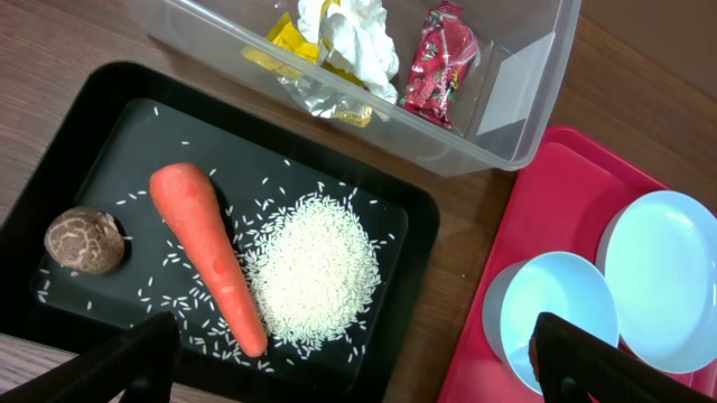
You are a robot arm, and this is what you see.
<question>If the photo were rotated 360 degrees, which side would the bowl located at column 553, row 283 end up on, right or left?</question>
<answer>right</answer>
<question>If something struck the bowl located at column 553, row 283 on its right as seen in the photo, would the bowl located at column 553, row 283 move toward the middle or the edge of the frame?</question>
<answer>the middle</answer>
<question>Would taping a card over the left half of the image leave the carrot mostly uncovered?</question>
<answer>no</answer>
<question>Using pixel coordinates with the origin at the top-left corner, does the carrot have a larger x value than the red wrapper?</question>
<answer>no</answer>
